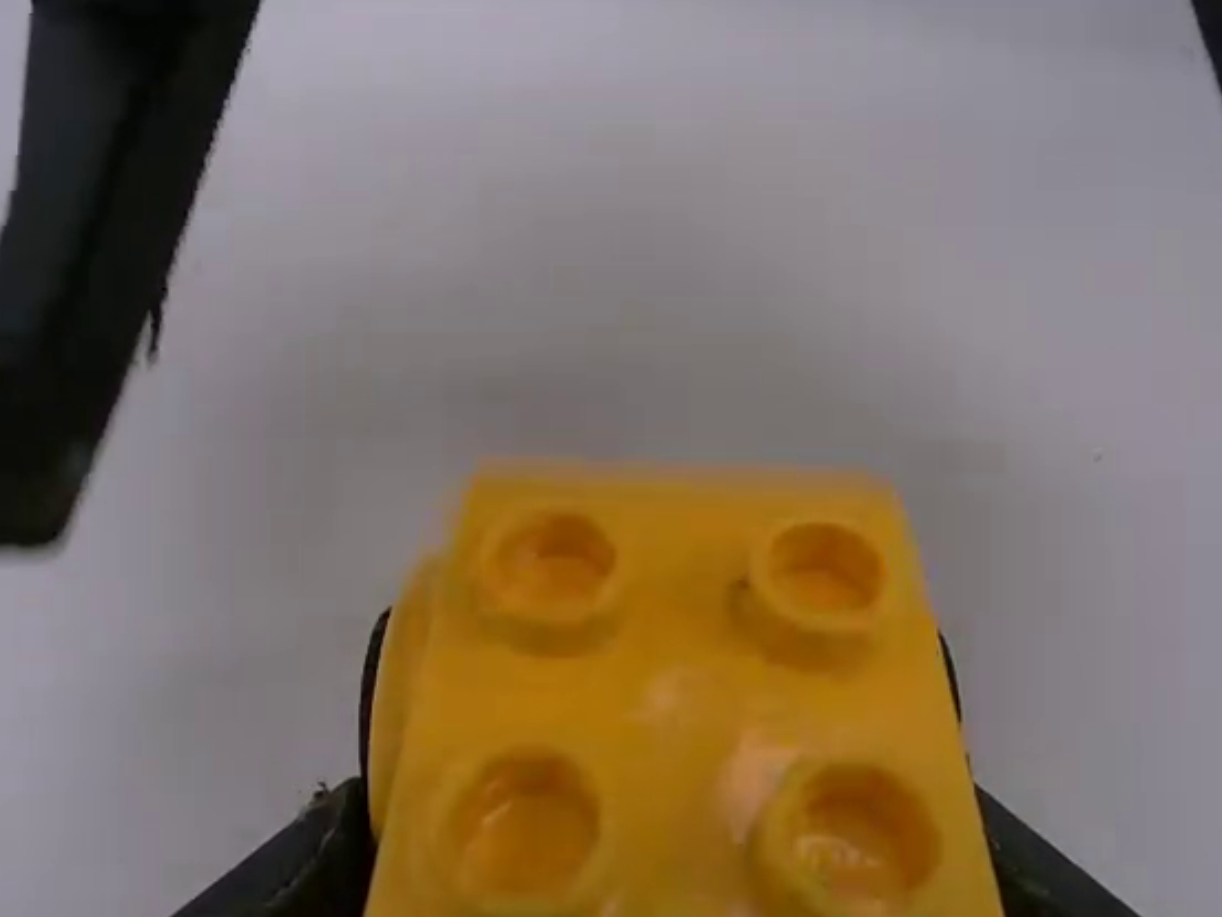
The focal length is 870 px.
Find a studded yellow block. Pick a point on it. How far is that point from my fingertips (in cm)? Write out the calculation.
Where the fingertips would meet: at (643, 831), depth ~ 9.5 cm
Studded yellow block: at (671, 776), depth ~ 6.8 cm
Forward = object depth - fingertip depth = 6.8 - 9.5 = -2.7 cm
Right of the fingertips ~ 0.2 cm
Down from the fingertips ~ -1.4 cm
Total distance = sqrt(forward**2 + right**2 + down**2) = sqrt((-2.7)**2 + 0.2**2 + (-1.4)**2) = 3.0 cm
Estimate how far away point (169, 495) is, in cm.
13.8
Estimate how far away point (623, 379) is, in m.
0.160
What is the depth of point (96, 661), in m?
0.118
